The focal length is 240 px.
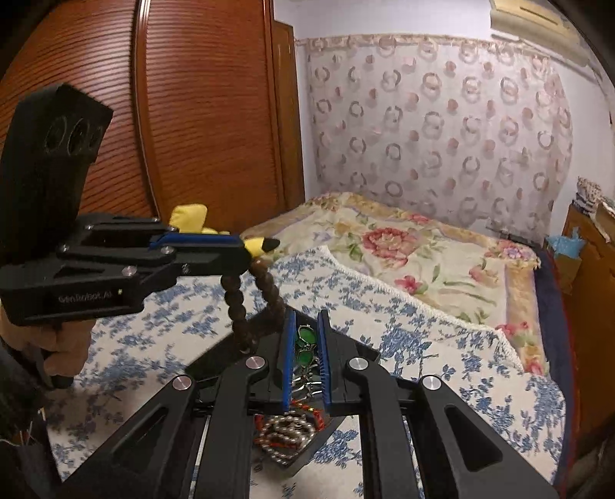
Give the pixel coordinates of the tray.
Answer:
(363, 351)

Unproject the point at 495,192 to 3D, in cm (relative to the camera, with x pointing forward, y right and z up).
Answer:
(133.5, 144.9, 51.1)

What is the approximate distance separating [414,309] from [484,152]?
4.958 ft

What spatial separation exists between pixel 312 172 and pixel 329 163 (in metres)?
0.203

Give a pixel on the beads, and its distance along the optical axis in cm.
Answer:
[235,303], 14.5 cm

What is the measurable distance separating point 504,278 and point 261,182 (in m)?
1.237

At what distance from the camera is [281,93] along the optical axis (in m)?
1.067

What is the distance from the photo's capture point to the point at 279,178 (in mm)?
1283

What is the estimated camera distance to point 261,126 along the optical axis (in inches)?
41.57

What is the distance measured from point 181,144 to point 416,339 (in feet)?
3.164

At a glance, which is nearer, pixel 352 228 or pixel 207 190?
pixel 207 190

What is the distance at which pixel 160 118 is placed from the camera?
0.633 metres

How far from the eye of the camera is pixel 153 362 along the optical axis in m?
0.240

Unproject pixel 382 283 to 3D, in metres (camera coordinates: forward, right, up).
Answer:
(0.744, 0.248, -0.080)

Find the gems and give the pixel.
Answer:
(306, 347)

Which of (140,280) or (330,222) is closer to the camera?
(140,280)

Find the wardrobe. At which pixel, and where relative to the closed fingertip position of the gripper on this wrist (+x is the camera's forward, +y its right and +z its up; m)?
[211,115], offset (0.684, -0.402, 0.645)

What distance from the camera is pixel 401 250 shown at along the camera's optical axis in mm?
946

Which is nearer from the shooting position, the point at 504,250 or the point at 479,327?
the point at 479,327

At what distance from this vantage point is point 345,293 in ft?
2.187

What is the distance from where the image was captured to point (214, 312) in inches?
12.64
